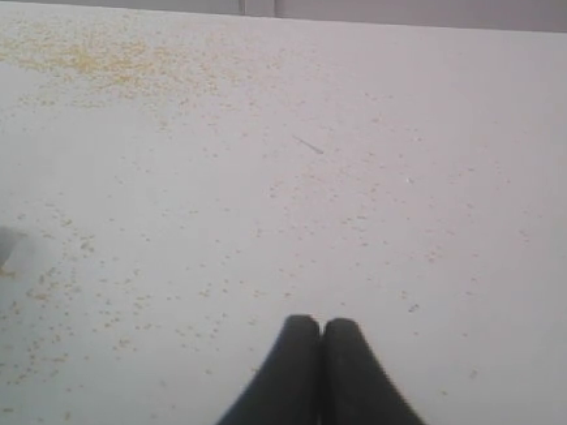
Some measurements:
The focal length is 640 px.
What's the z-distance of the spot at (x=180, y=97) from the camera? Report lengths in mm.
552 mm.
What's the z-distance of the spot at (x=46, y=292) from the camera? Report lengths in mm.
369 mm.
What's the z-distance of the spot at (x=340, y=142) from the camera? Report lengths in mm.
482 mm.
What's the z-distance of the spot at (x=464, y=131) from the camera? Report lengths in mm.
487 mm.
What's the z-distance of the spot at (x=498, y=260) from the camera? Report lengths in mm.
370 mm.
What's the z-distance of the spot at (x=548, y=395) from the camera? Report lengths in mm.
296 mm.
